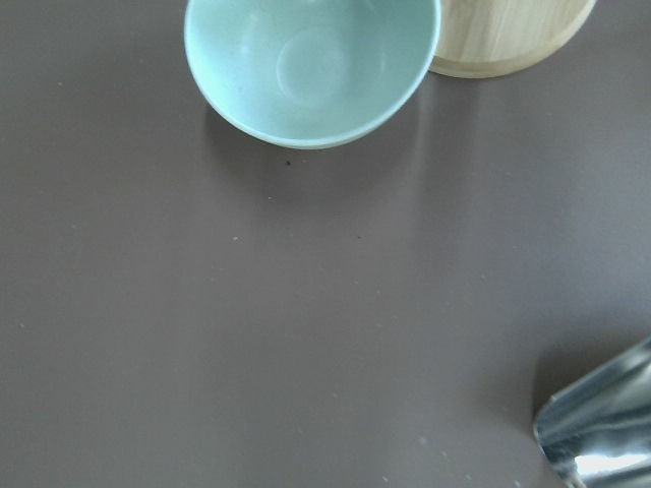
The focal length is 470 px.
How far does the camera sit from pixel (x=395, y=121)? About 29.4cm from the camera.
How far away does pixel (x=178, y=200) sit from the point where this was shot? It's 30.5cm away.
How far away from the viewer does pixel (x=504, y=371) sit? I'd say 27.6cm.
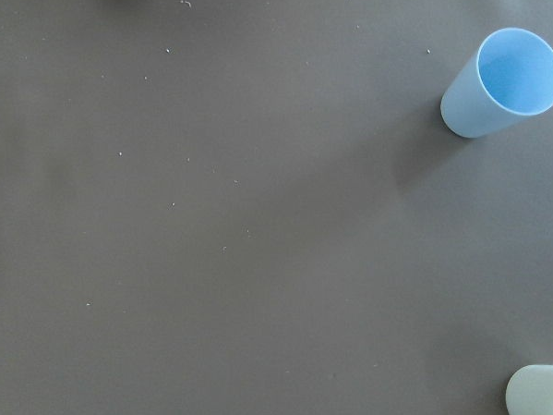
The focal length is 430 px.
How far does the camera sit from pixel (x=5, y=145)? About 37.1cm from the camera.
How far away does pixel (x=535, y=157) sit from the point where this was shot? It's 43.1cm away.
How far away from the viewer does pixel (x=183, y=184) sit? I'd say 38.3cm.
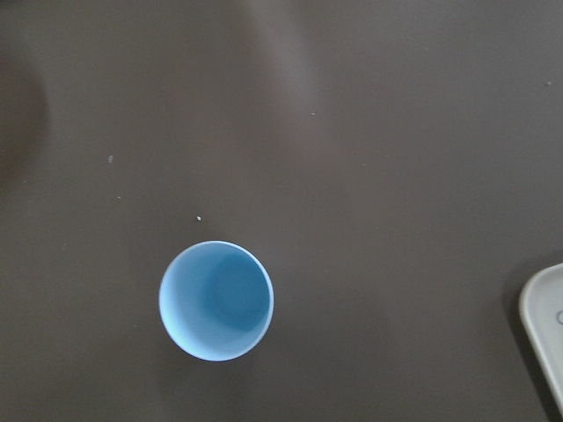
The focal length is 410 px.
How far does the camera sit from pixel (x=534, y=164)? About 34.1cm from the camera.
How far away does pixel (x=366, y=185) sit from the point where this was shot? It's 35.0cm away.
How far away from the viewer does pixel (x=321, y=233) sit? I'd say 34.7cm.
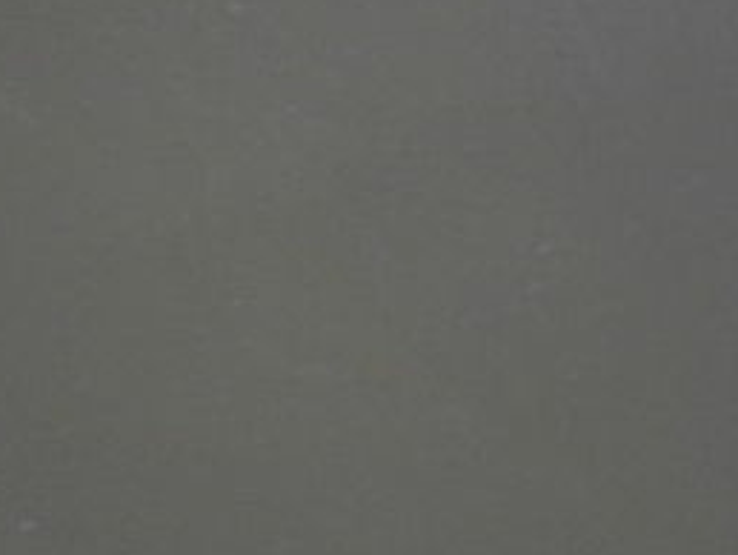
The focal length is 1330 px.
How far does the camera sit from pixel (x=58, y=333)? About 33.0cm from the camera.
How far away does pixel (x=441, y=453) sit from the point where this was shot? It's 32.1cm away.
How far away from the viewer does pixel (x=150, y=107) sit? I'd say 33.1cm.
